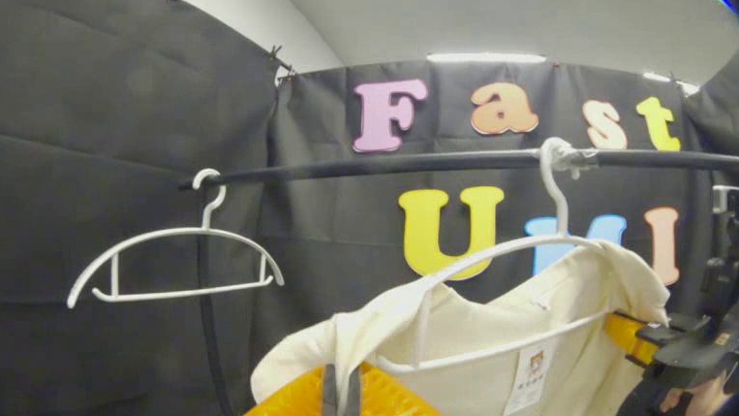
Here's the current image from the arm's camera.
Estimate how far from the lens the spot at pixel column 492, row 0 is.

1.660 meters

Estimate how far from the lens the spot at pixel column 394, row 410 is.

0.091 meters

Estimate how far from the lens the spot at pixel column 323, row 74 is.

1.296 meters

